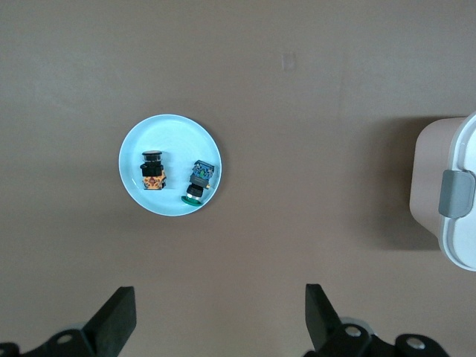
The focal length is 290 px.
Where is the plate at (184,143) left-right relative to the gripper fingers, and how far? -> Left: 92 mm
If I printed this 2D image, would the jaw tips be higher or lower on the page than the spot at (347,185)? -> Lower
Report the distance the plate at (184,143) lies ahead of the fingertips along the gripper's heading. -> 368 mm
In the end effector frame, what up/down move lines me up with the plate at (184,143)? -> Up: 100 mm
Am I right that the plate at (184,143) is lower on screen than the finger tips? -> No
